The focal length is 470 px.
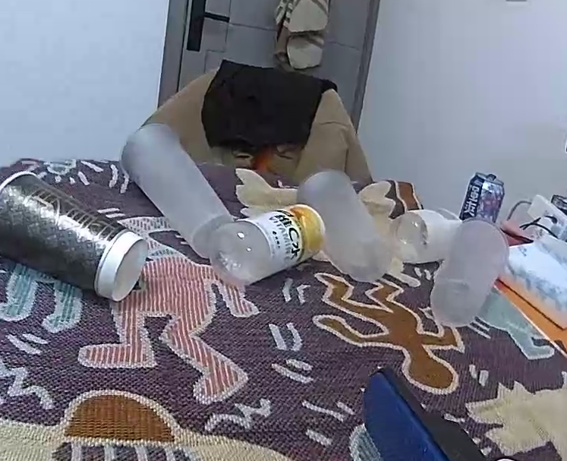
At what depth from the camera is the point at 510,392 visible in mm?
387

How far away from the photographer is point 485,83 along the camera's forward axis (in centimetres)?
136.2

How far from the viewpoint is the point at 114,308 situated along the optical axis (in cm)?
37.9

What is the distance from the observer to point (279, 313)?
434mm

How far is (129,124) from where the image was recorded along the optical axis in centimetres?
178.2

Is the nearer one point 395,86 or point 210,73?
point 210,73

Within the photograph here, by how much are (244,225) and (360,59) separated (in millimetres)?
1764

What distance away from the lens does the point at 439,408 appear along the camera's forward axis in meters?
0.351

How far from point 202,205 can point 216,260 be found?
0.246 ft

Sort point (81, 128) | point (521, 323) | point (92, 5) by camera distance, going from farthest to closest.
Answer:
point (81, 128) → point (92, 5) → point (521, 323)

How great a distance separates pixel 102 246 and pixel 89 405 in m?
0.138

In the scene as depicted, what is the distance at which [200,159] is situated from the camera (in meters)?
1.194

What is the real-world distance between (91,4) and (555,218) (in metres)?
1.671

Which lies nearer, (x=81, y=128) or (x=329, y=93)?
(x=329, y=93)

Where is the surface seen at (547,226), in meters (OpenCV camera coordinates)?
(0.548, -0.011, 0.847)

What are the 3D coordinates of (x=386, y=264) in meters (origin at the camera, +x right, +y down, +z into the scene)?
(0.120, 0.038, 0.531)

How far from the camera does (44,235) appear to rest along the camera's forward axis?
358mm

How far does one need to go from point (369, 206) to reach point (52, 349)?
530mm

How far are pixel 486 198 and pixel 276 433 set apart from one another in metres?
0.576

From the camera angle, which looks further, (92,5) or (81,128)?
(81,128)

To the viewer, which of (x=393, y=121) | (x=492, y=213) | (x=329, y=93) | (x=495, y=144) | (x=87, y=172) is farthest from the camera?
(x=393, y=121)

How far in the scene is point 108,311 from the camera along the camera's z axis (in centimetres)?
37.1

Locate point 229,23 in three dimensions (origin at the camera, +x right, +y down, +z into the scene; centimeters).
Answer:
(-18.4, -83.1, 174.8)
